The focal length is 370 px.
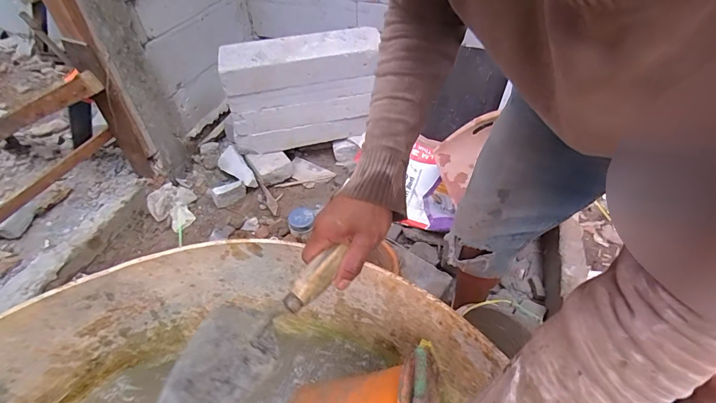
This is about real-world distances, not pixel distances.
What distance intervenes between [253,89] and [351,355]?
916 millimetres

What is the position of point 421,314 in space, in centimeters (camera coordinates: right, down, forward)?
(10.8, 19.1, 62.8)

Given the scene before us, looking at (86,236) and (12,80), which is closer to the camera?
(86,236)

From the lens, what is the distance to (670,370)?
26.3 centimetres

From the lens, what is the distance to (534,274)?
47.24 inches

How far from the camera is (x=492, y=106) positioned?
1.413 metres

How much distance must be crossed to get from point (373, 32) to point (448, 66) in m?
0.955

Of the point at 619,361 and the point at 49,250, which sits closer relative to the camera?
the point at 619,361

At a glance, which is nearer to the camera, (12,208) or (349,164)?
(12,208)

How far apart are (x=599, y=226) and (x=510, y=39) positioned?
1540 millimetres

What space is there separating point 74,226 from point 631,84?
1505mm

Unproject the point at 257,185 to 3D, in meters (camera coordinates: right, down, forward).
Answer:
(-0.384, -0.060, 1.415)

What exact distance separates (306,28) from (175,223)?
0.937m

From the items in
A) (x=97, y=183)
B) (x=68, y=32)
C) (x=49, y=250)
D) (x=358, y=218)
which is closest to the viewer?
(x=358, y=218)

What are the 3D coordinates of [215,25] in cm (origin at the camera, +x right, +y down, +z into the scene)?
(-55.3, -68.3, 144.0)

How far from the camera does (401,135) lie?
16.26 inches

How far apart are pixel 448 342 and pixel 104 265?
3.753ft

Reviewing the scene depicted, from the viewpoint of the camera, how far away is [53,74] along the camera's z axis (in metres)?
1.851

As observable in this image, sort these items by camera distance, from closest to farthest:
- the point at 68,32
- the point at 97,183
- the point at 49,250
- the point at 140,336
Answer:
1. the point at 140,336
2. the point at 68,32
3. the point at 49,250
4. the point at 97,183

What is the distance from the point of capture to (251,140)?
138.6 cm

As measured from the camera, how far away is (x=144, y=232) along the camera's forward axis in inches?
50.24

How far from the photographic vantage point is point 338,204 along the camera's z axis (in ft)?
1.296

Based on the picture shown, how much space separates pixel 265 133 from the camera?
138.5 cm
